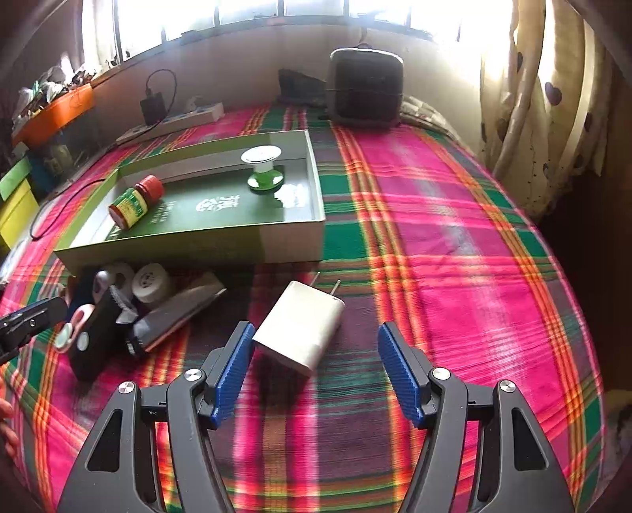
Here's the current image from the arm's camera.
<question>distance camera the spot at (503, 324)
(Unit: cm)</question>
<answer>12.7 cm.</answer>
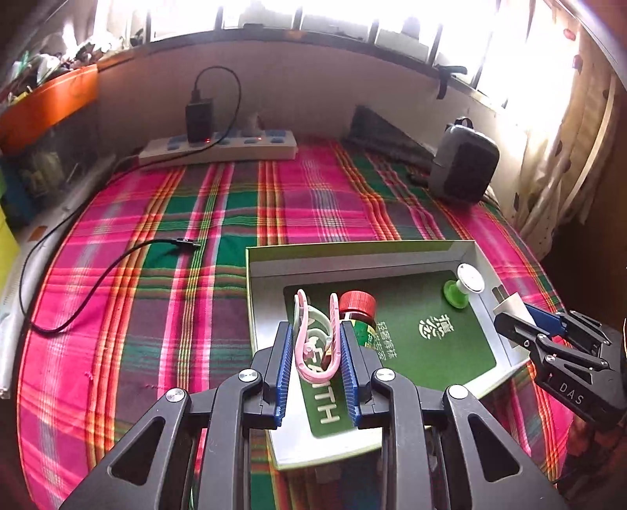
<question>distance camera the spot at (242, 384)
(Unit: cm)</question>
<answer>7.2 cm.</answer>
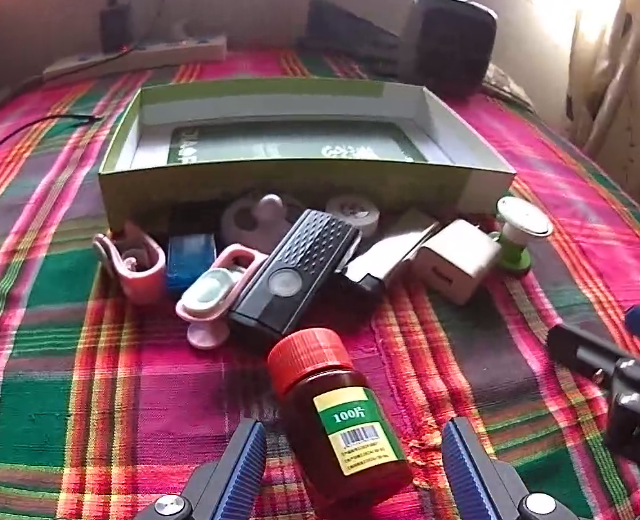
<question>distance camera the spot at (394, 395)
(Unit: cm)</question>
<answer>14.3 cm.</answer>
